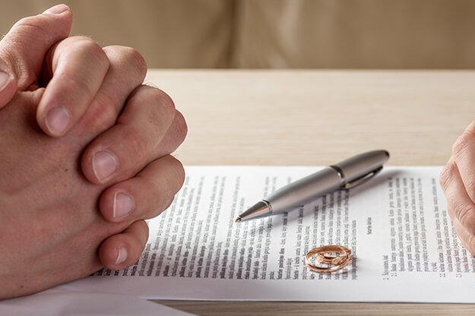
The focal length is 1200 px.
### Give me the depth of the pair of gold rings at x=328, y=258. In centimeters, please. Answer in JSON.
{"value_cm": 69.8}

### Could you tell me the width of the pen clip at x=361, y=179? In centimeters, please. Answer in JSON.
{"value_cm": 0.5}

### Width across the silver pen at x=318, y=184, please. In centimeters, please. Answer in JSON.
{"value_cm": 1.4}

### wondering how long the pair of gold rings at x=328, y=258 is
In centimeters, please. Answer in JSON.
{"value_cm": 2.7}

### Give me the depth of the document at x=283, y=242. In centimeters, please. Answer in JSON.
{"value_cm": 72.4}

